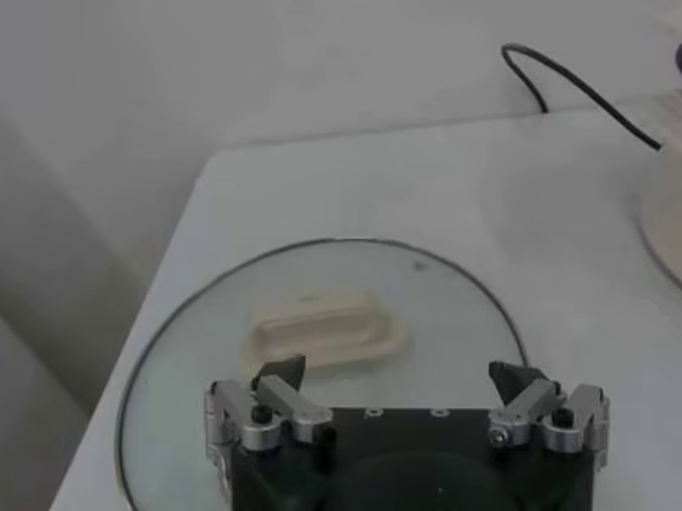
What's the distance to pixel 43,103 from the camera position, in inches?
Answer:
23.4 in
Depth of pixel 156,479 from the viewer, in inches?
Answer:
11.2 in
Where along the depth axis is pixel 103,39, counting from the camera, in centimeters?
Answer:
54.8 cm
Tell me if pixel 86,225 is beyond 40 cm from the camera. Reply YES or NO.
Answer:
YES
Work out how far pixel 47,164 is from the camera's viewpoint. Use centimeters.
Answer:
64.4 cm
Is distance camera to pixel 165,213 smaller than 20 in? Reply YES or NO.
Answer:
NO
